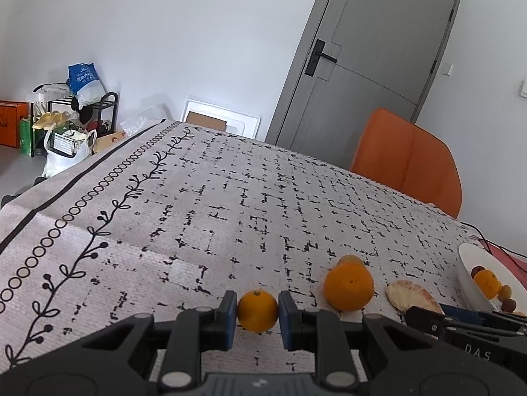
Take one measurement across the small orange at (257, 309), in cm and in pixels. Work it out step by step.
Physical size ~ 2.2 cm
Edges: (257, 289), (257, 333)
Size in the image = 333 - 289 = 44 px
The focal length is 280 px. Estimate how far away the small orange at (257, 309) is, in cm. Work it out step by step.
Depth = focal length * physical size / size in the image = 280 * 2.2 / 44 = 14.0 cm
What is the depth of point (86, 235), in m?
0.18
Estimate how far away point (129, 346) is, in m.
0.07
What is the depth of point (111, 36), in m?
1.26
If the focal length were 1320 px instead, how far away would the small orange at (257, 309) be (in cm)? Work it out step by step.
Depth = focal length * physical size / size in the image = 1320 * 2.2 / 44 = 66.0 cm
